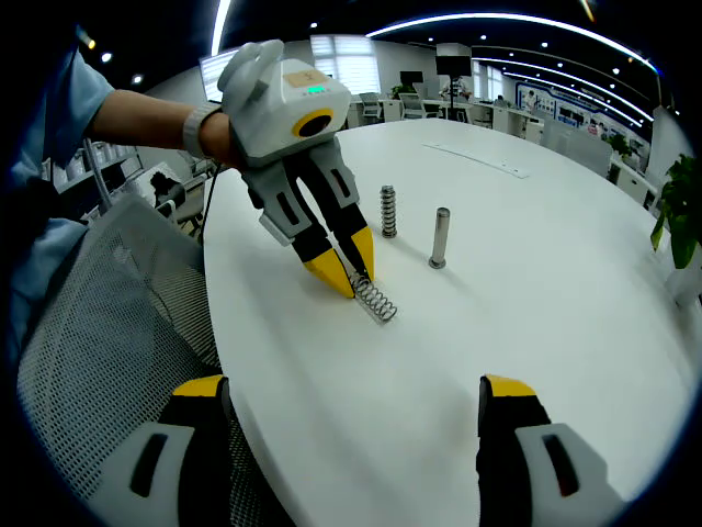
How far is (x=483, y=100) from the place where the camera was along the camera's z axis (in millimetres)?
3999

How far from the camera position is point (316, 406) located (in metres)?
0.14

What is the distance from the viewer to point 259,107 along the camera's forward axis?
100 millimetres

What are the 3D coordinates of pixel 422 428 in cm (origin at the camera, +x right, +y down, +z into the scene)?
(4.3, 9.9, 11.8)

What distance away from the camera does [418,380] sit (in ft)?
0.47

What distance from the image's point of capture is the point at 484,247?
230 millimetres

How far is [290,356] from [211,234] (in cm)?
28.3

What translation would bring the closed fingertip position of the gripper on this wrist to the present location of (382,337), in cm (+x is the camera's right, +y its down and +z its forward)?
(1.6, -1.2, 4.6)

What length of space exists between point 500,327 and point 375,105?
4.46 meters

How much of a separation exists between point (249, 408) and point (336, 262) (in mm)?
133

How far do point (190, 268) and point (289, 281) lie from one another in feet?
0.66

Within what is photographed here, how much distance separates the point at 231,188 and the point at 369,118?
4301 millimetres

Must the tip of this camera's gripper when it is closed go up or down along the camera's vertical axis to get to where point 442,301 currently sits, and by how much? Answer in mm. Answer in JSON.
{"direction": "up", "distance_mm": 37}

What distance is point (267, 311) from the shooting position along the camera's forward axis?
0.666ft

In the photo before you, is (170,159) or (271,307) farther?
(170,159)

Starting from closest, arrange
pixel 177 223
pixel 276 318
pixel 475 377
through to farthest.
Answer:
pixel 475 377 < pixel 276 318 < pixel 177 223

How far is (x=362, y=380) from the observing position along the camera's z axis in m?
0.15

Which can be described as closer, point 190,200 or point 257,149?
point 257,149

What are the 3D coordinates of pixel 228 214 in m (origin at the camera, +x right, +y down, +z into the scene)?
(-0.235, -0.107, 0.376)

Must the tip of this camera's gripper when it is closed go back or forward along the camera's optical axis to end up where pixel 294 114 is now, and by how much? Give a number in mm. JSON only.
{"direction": "back", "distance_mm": 22}

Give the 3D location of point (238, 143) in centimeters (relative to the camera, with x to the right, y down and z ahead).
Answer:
(-8.3, -9.2, 13.2)

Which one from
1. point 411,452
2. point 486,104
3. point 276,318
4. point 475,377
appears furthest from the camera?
point 486,104

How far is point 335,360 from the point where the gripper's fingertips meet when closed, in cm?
4.1

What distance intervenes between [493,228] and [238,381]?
1.043 ft

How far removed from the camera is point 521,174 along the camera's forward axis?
1.276 ft

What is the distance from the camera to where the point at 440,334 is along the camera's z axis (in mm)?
166

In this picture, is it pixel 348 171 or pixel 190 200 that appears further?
pixel 190 200
